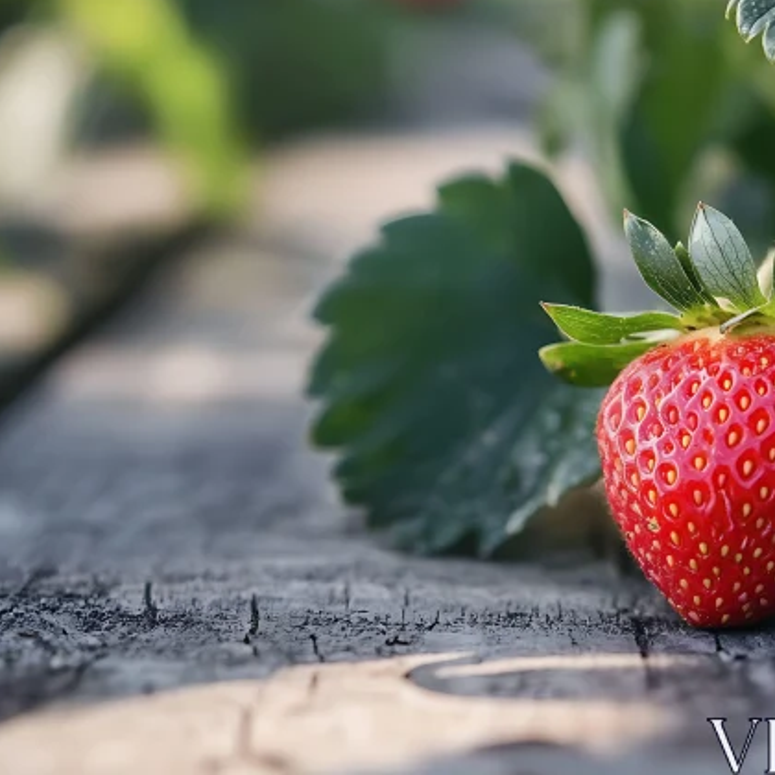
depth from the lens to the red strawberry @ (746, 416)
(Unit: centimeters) 24 centimeters
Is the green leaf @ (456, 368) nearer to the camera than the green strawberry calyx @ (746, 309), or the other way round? The green strawberry calyx
